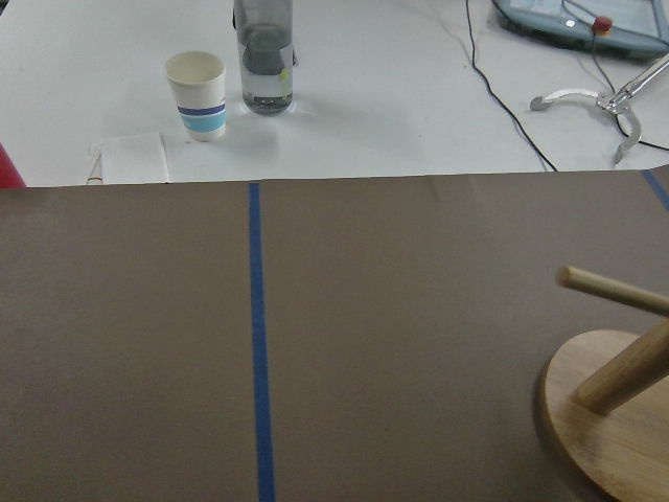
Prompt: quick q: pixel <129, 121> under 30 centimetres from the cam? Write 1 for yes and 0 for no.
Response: 0

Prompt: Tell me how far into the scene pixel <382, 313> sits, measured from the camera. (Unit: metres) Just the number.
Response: 0.38

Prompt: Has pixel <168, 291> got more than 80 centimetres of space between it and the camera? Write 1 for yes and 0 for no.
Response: 0

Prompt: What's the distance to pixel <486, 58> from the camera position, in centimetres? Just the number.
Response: 81

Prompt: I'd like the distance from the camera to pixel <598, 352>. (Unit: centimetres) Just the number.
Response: 36

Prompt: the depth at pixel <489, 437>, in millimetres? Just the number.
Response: 324

